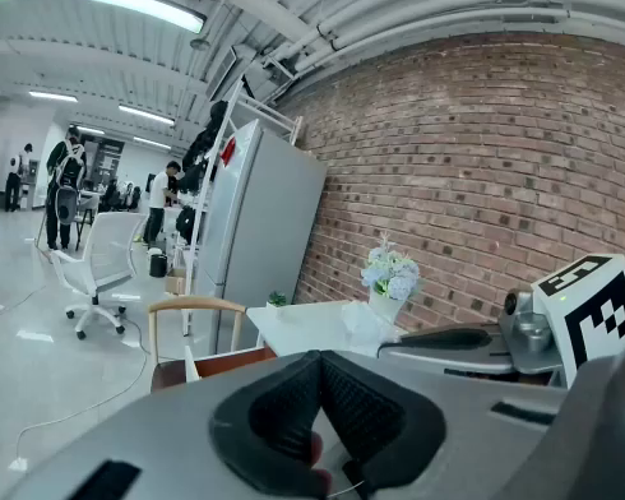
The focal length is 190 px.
The spot at pixel (189, 227) sits 1242 millimeters from the camera.
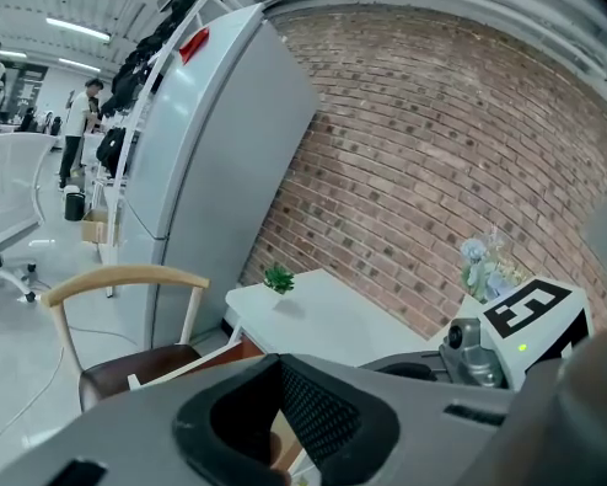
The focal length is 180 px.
The spot at pixel (151, 377) sits 320 millimeters from the camera.
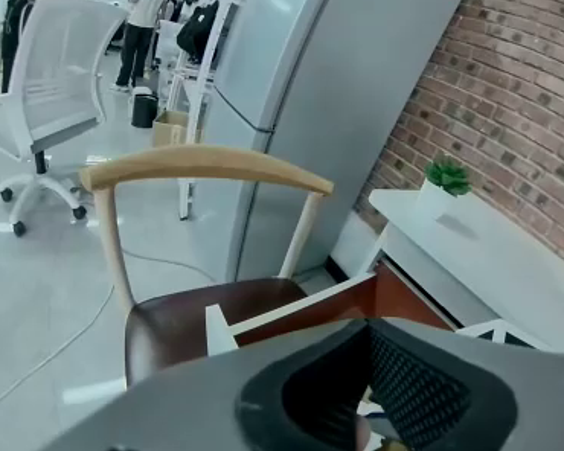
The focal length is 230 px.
The spot at pixel (544, 209) sits 393 millimeters from the camera.
